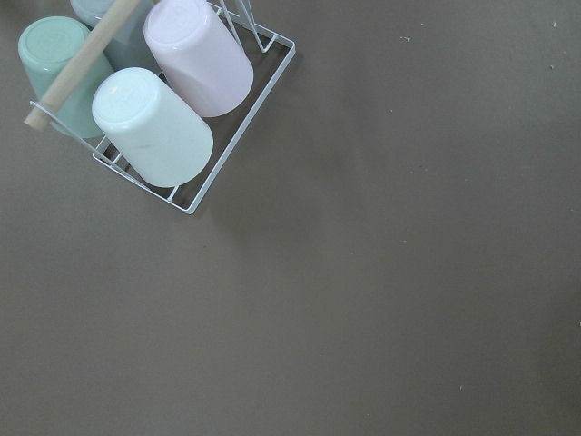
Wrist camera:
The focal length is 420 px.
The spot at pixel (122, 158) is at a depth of 47.6cm.
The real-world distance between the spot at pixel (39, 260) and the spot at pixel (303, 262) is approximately 28.7cm.
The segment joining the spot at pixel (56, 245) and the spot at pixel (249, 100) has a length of 26.5cm.
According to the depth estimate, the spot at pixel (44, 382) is 42.7cm from the camera.
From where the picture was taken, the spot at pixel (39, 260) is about 45.7cm away.
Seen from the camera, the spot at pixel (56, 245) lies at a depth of 46.0cm.
